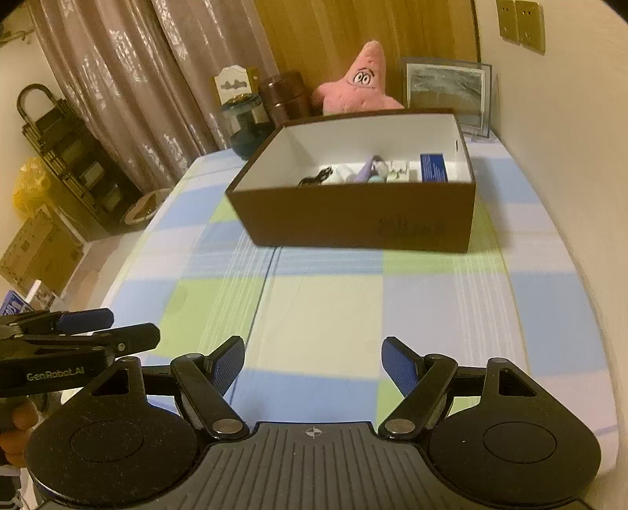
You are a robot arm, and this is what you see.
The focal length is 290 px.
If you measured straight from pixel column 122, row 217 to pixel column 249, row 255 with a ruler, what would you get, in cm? 216.1 centimeters or so.
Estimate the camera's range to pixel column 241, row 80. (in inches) It's roughly 41.2 inches from the lens.
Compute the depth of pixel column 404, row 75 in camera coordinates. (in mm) About 560 millimeters from the camera.
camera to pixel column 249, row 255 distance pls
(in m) About 0.491 meters from the camera.
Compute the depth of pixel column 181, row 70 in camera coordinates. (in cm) The camera is 131.0 centimeters from pixel column 181, row 70.
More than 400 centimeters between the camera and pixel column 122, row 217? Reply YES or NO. NO
